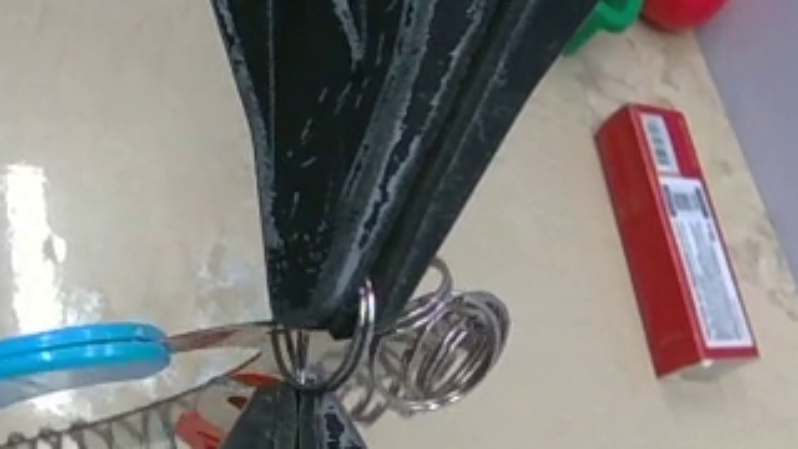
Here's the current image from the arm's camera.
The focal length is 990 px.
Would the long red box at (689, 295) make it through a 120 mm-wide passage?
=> Yes.
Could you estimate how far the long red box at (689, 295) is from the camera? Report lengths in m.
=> I'd say 0.621 m.
